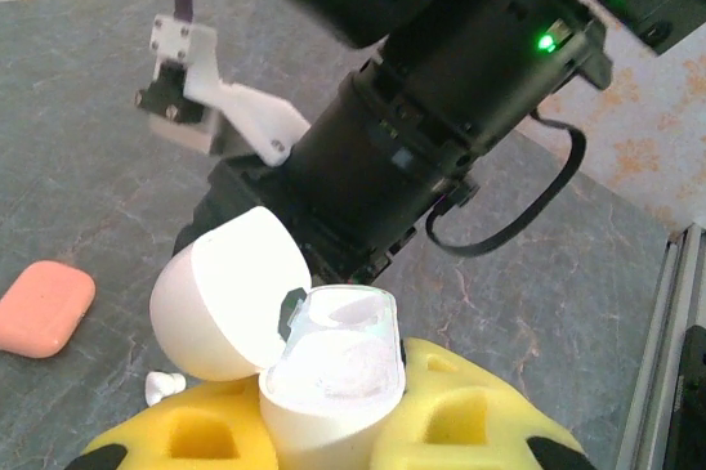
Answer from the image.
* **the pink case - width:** 4.4 cm
